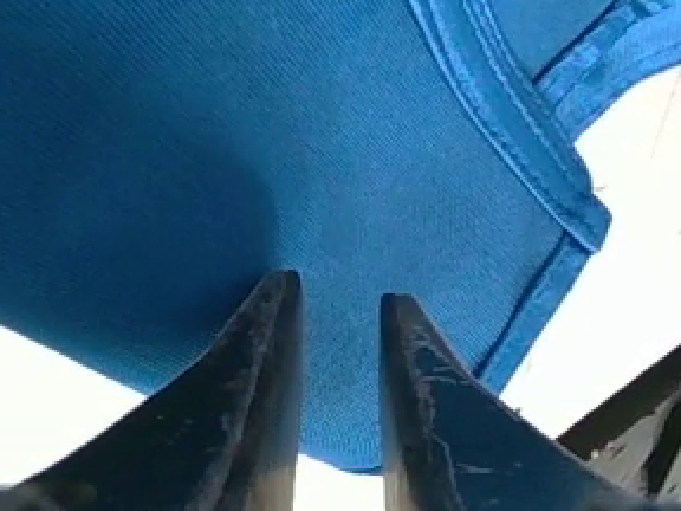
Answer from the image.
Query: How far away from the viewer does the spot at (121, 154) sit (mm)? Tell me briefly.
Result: The camera is separated from the spot at (121, 154) by 125 mm.
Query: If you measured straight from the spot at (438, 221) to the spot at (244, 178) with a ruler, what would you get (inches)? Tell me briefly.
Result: The distance from the spot at (438, 221) to the spot at (244, 178) is 1.7 in.
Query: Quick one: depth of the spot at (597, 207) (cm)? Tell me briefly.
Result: In this image, the depth of the spot at (597, 207) is roughly 19.7 cm.
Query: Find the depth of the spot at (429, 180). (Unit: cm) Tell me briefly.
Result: The camera is separated from the spot at (429, 180) by 16.5 cm.
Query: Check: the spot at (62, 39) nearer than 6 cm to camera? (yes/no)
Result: no
